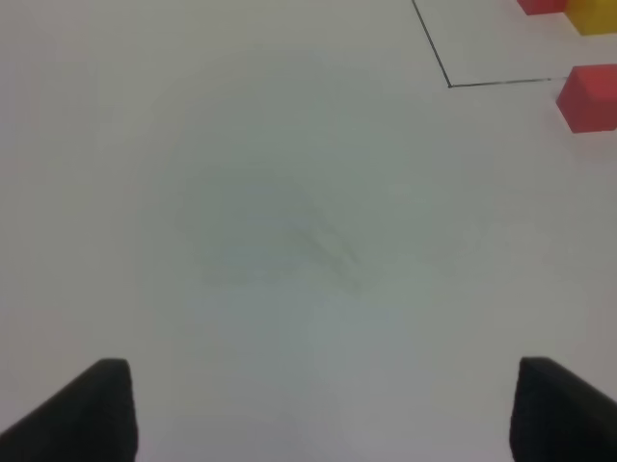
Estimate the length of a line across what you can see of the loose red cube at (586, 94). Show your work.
Actual size: about 5.7 cm
Edge pixels: (586, 65), (586, 132)
Apparent size = 132 - 65 = 67 px
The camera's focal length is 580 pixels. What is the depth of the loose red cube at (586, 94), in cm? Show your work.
Distance = focal length * actual size / apparent size = 580 * 5.7 / 67 = 49.3 cm
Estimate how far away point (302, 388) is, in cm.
35.9
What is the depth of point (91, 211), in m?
0.422
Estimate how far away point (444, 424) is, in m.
0.353
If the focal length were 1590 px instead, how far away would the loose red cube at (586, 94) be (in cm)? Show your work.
Distance = focal length * actual size / apparent size = 1590 * 5.7 / 67 = 135.3 cm
